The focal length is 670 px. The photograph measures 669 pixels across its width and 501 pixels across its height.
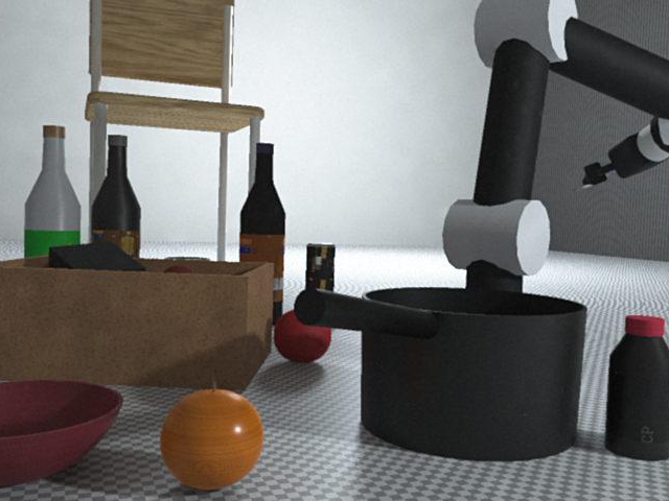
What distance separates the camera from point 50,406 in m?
0.542

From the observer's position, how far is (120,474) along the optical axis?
18.76 inches

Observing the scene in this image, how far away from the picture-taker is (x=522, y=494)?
46.1cm

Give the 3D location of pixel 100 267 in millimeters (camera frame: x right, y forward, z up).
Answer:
(-267, 777, -20)

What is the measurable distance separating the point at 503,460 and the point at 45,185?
0.752 m

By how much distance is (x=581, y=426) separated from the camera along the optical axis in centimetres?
61.8

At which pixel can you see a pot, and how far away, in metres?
[463, 367], 0.518 metres

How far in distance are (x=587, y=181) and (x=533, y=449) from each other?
0.594m

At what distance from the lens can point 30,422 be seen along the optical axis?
53.3 centimetres

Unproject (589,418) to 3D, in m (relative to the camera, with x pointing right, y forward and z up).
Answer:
(0.246, 0.646, -0.162)

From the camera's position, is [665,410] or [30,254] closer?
[665,410]

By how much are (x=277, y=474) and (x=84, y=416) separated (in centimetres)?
16.4

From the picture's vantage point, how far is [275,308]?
1.114 meters

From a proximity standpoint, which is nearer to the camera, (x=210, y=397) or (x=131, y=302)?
(x=210, y=397)

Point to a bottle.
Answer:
(641,392)

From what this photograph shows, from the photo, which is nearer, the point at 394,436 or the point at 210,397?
the point at 210,397

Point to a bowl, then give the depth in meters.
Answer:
(7, 420), 0.529 meters

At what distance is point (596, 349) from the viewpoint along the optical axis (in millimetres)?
999

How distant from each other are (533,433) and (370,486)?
146mm

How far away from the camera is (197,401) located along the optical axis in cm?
44.7
